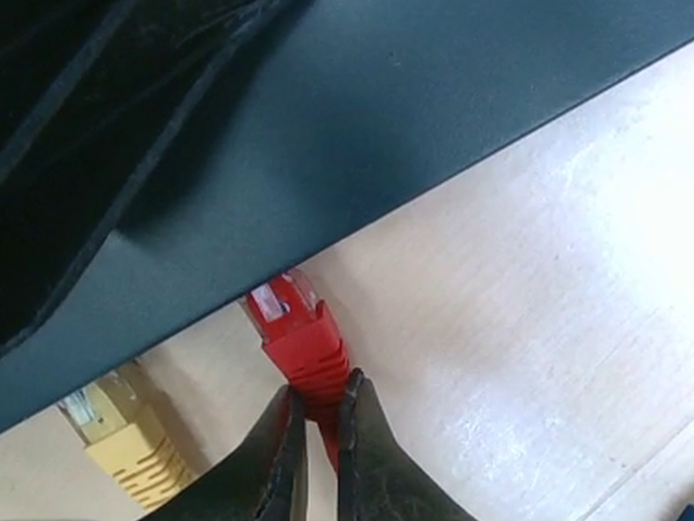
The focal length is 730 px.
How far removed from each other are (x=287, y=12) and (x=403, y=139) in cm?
2.6

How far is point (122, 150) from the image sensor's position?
0.095 meters

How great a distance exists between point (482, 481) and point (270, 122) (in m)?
0.094

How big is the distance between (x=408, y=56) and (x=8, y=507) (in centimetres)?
14.1

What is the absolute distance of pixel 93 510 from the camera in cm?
17.1

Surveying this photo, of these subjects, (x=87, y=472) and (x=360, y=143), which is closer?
(x=360, y=143)

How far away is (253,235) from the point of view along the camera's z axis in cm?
12.5

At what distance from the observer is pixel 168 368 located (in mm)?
160

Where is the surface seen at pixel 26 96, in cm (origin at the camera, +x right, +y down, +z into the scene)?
(-3.2, -1.6, 7.4)

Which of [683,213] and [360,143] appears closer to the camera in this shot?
[360,143]

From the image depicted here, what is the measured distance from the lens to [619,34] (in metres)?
0.114

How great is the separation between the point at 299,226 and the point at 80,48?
0.181 ft

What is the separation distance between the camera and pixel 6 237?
0.287 feet

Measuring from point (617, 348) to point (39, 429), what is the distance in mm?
130

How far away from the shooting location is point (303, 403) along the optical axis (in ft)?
0.443

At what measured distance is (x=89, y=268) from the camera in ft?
0.419

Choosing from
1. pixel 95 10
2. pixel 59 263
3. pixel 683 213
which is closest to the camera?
pixel 95 10

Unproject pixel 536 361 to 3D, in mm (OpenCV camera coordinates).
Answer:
(40, 21, 153)

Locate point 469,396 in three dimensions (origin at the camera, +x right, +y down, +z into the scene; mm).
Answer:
(26, 29, 156)

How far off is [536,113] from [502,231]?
34 mm

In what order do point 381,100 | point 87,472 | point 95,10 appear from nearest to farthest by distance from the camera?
1. point 95,10
2. point 381,100
3. point 87,472

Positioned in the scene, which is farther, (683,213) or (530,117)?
(683,213)

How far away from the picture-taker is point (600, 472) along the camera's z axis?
15.9cm
